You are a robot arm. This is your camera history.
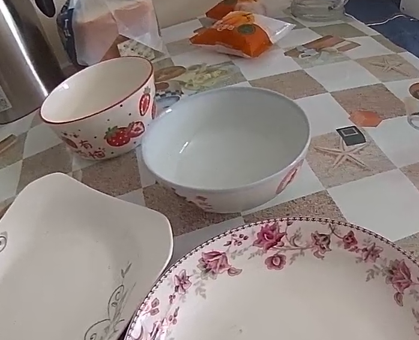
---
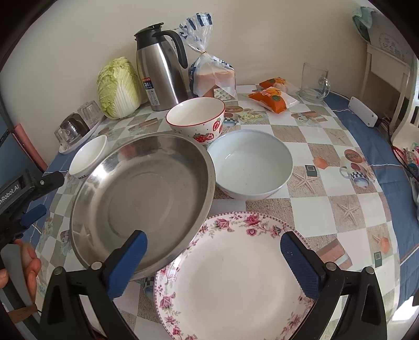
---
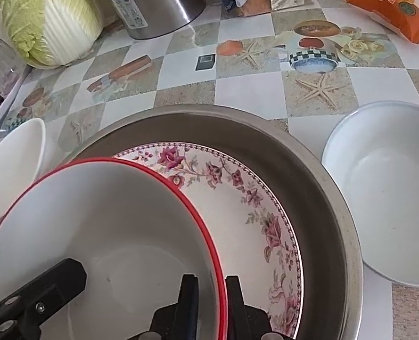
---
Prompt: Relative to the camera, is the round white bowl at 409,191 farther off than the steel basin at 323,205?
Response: yes

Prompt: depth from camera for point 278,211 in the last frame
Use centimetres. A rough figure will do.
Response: 14

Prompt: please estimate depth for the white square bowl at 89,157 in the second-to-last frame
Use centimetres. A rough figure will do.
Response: 31

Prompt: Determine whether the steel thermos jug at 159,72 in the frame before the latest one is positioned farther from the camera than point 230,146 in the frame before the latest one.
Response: yes

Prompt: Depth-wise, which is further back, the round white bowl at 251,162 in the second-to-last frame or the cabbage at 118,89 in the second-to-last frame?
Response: cabbage

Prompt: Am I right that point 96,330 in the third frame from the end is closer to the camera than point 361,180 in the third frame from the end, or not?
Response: yes

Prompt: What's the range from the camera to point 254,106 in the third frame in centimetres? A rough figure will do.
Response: 26

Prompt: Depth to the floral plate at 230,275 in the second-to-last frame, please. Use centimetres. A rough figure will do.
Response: 16

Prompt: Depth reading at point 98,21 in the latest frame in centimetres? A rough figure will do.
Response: 39

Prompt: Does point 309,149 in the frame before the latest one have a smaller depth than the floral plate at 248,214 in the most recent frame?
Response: no

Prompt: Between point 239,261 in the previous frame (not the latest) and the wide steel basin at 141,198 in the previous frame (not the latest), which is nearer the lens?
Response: point 239,261 in the previous frame (not the latest)

